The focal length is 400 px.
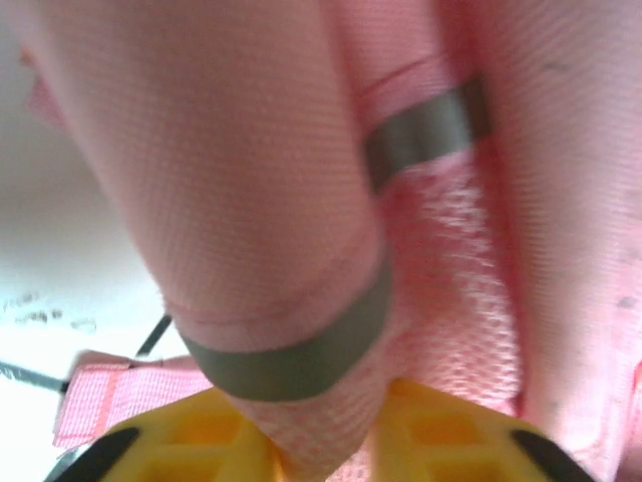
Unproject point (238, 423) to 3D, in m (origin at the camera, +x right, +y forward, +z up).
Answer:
(-0.014, 0.069, -0.032)

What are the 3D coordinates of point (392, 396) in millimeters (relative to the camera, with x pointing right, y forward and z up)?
(14, 76, -29)

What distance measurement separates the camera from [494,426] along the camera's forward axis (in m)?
0.065

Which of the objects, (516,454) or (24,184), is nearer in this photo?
(516,454)

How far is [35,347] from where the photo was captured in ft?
0.358

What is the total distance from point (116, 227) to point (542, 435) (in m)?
0.113

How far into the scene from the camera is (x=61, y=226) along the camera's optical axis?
0.106 m

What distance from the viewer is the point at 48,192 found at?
0.332ft

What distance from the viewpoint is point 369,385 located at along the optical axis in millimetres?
70

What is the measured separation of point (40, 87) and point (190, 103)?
2.75 inches

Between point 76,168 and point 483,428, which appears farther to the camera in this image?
point 76,168

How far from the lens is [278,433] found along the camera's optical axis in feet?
0.216

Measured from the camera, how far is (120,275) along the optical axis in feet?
0.388

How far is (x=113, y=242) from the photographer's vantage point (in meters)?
0.115

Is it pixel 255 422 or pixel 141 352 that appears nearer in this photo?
pixel 255 422

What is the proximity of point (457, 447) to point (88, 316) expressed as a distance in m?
0.105

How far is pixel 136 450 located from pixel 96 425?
0.083 m
